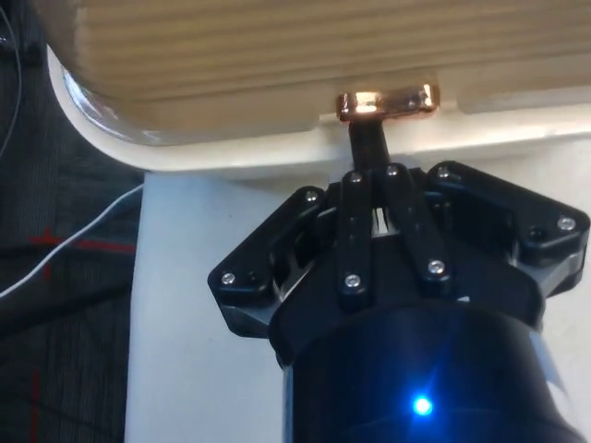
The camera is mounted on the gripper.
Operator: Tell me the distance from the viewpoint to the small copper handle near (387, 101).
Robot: about 19.8cm
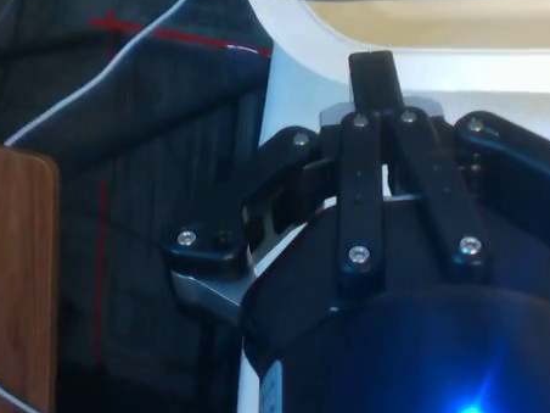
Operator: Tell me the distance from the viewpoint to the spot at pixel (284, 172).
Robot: about 17.8cm
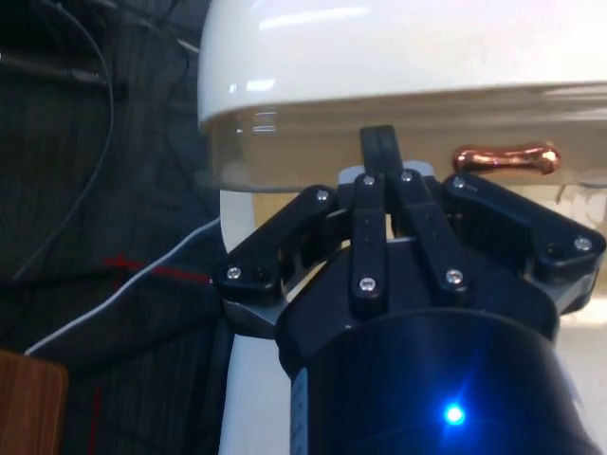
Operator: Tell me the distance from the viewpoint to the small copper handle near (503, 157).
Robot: about 26.3cm
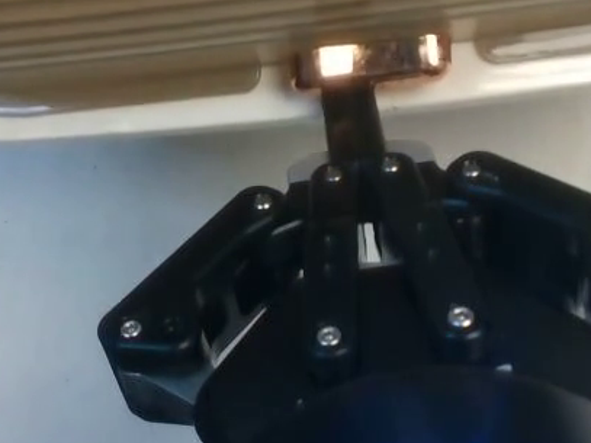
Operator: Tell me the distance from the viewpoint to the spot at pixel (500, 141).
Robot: about 40.1cm
